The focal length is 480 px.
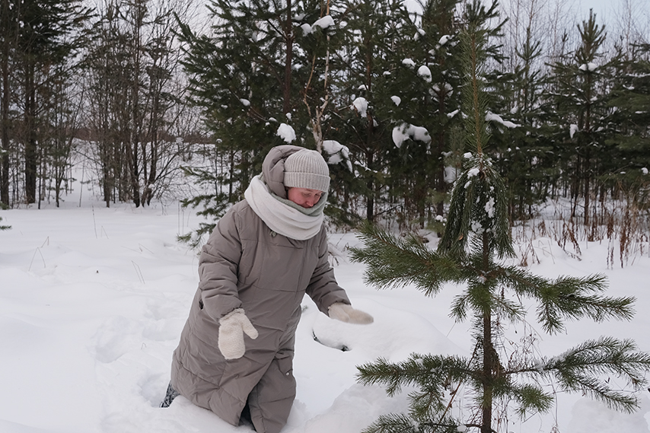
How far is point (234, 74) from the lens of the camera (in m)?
6.98

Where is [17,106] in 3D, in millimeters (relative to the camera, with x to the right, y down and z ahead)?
(-10308, -3668, 15223)

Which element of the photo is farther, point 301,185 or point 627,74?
point 627,74

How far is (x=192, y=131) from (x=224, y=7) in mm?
9912

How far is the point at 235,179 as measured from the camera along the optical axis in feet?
24.2

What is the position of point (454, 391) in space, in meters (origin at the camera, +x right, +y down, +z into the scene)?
(0.55, 0.74, 2.11)

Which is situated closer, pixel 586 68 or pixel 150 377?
pixel 150 377

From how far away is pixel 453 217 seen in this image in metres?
2.13

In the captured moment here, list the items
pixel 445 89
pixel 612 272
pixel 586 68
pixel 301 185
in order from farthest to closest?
pixel 586 68 → pixel 445 89 → pixel 612 272 → pixel 301 185

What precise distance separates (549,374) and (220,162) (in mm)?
16688

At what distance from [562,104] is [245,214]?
1331cm

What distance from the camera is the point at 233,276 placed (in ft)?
7.93

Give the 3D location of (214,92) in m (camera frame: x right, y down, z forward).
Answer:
(-1.65, -1.84, 6.93)

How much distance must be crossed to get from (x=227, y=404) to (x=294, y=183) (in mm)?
1278

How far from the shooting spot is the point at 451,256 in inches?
81.7

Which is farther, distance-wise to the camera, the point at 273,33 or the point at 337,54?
the point at 337,54

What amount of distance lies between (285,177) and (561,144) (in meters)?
12.9

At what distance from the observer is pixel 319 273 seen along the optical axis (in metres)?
2.80

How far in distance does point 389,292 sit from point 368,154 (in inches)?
173

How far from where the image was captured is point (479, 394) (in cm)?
221

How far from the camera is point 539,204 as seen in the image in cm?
1472

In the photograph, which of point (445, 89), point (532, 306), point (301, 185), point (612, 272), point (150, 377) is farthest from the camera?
point (445, 89)

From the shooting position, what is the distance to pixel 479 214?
2083 millimetres
